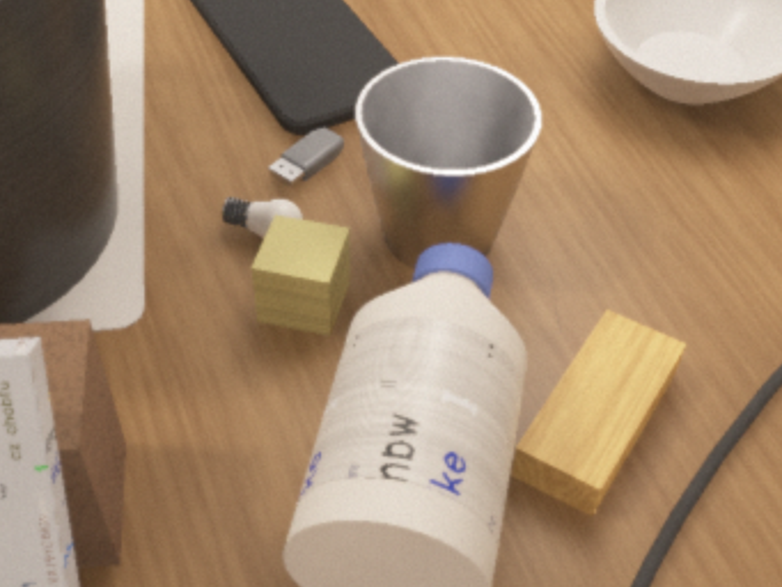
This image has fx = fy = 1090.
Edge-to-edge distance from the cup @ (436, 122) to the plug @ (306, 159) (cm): 4.0
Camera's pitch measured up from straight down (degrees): 43
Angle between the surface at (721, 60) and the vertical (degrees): 90
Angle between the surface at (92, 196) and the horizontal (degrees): 83
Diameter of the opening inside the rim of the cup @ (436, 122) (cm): 6.9
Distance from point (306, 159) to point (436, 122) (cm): 6.5
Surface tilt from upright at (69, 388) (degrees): 89
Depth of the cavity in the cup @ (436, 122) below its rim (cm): 6.1
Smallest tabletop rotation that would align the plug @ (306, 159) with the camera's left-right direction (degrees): 51
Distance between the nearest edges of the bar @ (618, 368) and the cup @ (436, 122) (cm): 5.8
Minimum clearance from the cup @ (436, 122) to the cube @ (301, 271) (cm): 1.8
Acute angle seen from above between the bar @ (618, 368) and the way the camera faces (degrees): 30
